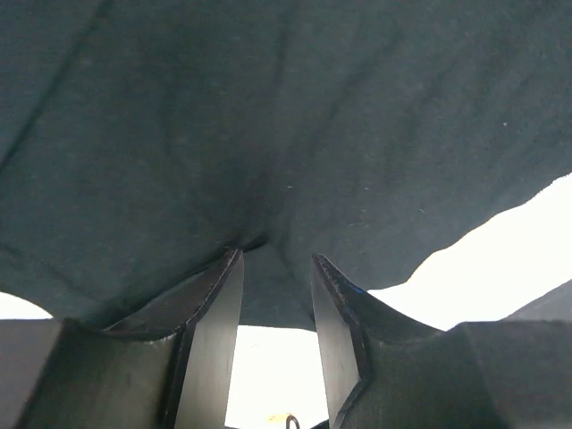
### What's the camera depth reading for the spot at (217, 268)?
12.1 cm.

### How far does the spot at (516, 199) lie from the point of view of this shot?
19.8 cm.

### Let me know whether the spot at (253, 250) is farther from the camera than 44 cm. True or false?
False.

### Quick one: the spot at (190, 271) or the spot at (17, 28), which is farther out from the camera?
The spot at (190, 271).

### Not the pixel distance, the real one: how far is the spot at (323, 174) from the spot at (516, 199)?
11.8 cm.

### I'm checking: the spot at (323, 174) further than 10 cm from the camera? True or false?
True.

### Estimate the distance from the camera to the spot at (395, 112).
15.3 cm.

